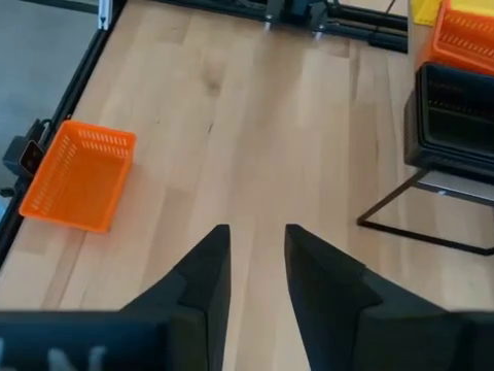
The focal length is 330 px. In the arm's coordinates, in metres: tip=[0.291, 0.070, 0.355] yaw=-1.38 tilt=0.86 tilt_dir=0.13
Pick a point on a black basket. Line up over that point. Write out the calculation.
Black basket: at (478, 114)
Going straight down, the gripper lands at: (208, 331)
Offset right in the picture ≈ 0.321 m
Offset up in the picture ≈ 0.231 m
Picture right, in the arm's axes = (cos(yaw), sin(yaw)) = (cos(-1.38), sin(-1.38)) = (0.190, -0.982)
Picture up, in the arm's axes = (-sin(yaw), cos(yaw)) = (0.982, 0.190)
Move = offset right × picture right + offset up × picture up = 0.321 × (0.190, -0.982) + 0.231 × (0.982, 0.190) = (0.288, -0.271) m
Goal = tip + move = (0.291, 0.070) + (0.288, -0.271) = (0.579, -0.201) m
Distance to move = √(0.288² + (-0.271)²) = 0.395 m
Lined up already (within 0.02 m)? 0.395 ≥ 0.02, so no
